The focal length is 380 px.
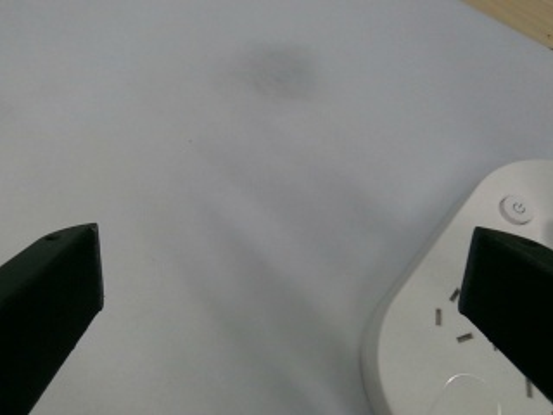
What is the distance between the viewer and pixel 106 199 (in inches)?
9.02

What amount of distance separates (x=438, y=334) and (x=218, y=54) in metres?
0.235

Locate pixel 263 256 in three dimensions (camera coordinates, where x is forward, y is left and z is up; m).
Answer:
(0.219, 0.008, -0.029)

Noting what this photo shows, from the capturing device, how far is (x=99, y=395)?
0.606 feet

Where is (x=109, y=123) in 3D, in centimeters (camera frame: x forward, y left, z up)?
(25.3, 11.7, 5.9)

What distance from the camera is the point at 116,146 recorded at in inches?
9.67

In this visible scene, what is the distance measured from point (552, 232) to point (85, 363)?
0.821 feet

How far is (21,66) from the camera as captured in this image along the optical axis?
0.271 m

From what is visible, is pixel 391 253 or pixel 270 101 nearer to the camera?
pixel 391 253

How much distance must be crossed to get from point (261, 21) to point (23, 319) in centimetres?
29.3

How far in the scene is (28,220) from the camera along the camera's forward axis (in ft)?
0.724

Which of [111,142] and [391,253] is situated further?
[111,142]

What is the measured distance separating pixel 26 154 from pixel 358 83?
23.7cm

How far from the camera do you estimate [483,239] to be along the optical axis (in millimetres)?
90

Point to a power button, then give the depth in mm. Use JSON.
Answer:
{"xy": [517, 208], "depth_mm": 207}

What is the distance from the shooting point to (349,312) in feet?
0.686

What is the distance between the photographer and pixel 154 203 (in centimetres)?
23.0

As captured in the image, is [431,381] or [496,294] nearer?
[496,294]
